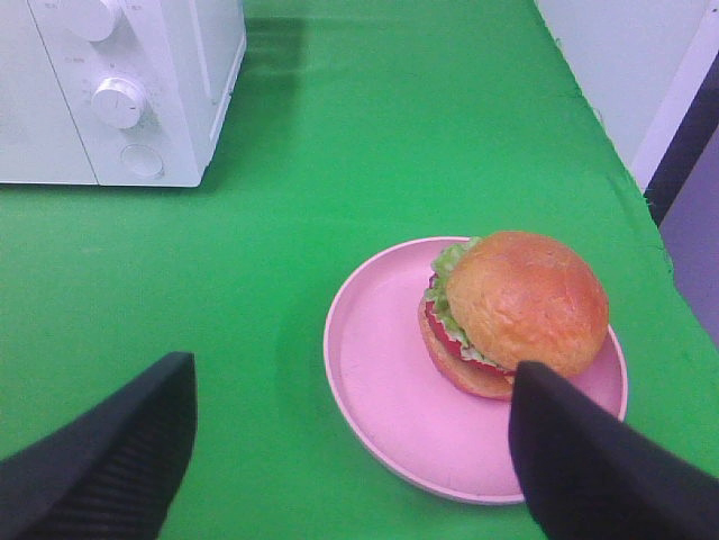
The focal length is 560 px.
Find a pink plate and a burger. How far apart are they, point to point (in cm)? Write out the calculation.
Pink plate: pixel (383, 395), depth ≈ 37.9 cm
Burger: pixel (521, 311), depth ≈ 32.8 cm
Difference across the image ≈ 10.0 cm
Depth difference = 37.9 - 32.8 = 5.1 cm
Total distance = √(difference across the image² + depth difference²) = √(10.0² + 5.1²) = 11.2 cm
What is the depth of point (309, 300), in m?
0.44
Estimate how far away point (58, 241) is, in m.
0.49
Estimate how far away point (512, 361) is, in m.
0.33
